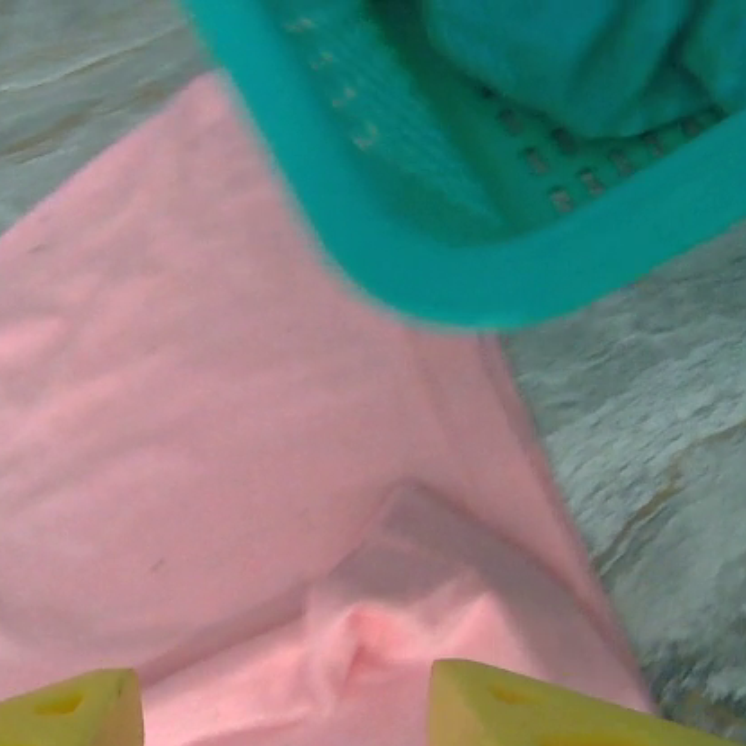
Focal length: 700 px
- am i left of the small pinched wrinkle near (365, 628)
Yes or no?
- yes
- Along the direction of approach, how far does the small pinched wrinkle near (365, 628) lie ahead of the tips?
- Projected onto the approach axis, the distance from the fingertips to the small pinched wrinkle near (365, 628) comes to 81 mm.
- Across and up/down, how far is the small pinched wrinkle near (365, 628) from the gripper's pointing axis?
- In the tool frame, pointing the fingers straight at the small pinched wrinkle near (365, 628) calls for a shift of 23 mm to the right and 58 mm down.
